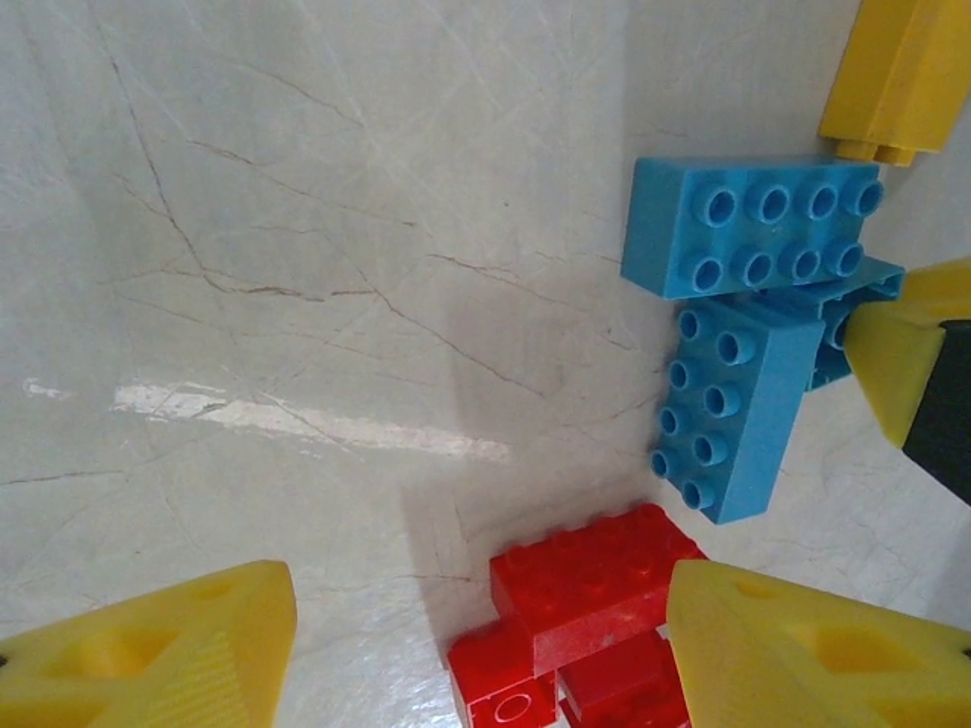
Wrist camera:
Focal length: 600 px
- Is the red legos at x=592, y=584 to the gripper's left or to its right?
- Right
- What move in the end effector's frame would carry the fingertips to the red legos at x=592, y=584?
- 0.033 meters to the right, then 0.062 meters down, then 0.060 meters forward
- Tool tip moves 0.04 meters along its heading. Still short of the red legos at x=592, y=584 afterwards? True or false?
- True
